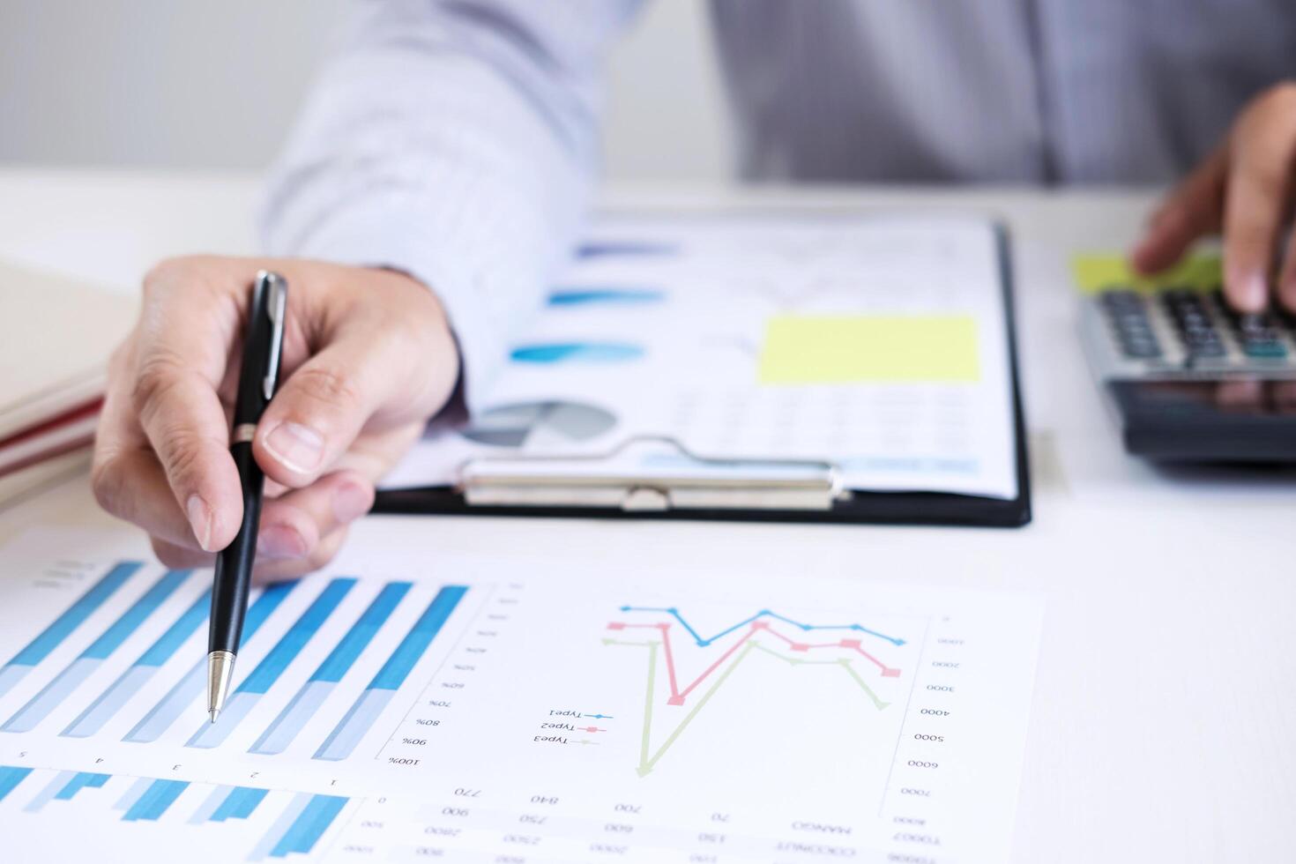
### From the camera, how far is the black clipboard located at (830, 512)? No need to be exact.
around 57 cm

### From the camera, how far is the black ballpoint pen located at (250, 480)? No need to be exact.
around 53 cm

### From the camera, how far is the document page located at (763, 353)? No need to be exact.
around 67 cm

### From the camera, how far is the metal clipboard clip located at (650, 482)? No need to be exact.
around 58 cm

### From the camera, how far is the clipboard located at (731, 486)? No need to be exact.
around 58 cm

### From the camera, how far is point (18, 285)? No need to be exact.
around 69 cm

